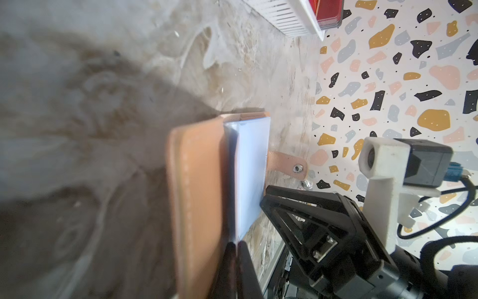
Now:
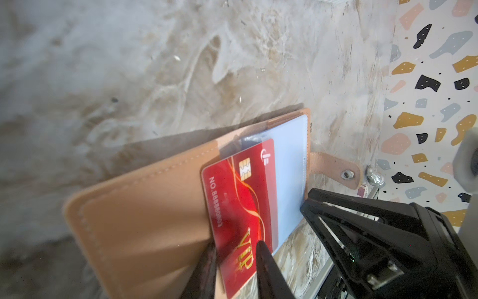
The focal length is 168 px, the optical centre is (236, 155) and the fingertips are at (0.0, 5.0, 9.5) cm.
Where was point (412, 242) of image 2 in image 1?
[340, 218]
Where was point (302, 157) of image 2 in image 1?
[265, 154]
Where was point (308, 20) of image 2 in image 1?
[270, 42]
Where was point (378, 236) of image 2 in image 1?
[320, 217]
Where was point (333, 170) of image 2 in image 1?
[286, 166]
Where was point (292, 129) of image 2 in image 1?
[259, 125]
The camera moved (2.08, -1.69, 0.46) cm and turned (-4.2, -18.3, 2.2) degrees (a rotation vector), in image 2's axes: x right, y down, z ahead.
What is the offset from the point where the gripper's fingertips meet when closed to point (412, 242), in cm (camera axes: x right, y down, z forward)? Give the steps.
Match in image 1: (340, 218)
Lens distortion: small
With the camera's turn undone = (340, 218) rotated by (4.2, 18.3, -2.2) degrees = (435, 215)
Parallax in y = 215 − 242 = -27 px
Pixels from centre = 215 − 155 = 60 px
Depth = (focal length × move down − pixels from centre × move ahead) / parallax = (168 × (-1.69) − 60 × 0.46) / (-27) = (-283.92 − 27.6) / (-27) = -311.52 / (-27) = 11.5 cm
Right of the camera ≈ 12.1 cm
Down from the camera ≈ 5.6 cm
Offset = (right, down, depth) − fingertips = (12.1, 5.6, 11.5) − (0.0, 5.0, 9.5) = (12.1, 0.6, 2.0) cm
Between the fingers? no
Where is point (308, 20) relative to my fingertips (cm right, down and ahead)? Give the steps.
Match in image 1: (270, 42)
Lens distortion: small
With the camera's turn undone = (270, 42) rotated by (4.2, 18.3, -2.2) degrees = (330, 4)
Parallax in x = 330 − 308 = 22 px
Pixels from centre = 330 − 236 = 94 px
Depth = (focal length × move right − pixels from centre × move ahead) / parallax = (168 × 2.08 − 94 × 0.46) / 22 = (349.44 − 43.24) / 22 = 306.2 / 22 = 13.9 cm
Right of the camera ≈ 6.0 cm
Down from the camera ≈ -10.4 cm
Offset = (right, down, depth) − fingertips = (6.0, -10.4, 13.9) − (0.0, 5.0, 9.5) = (6.0, -15.4, 4.4) cm
Between the fingers? no
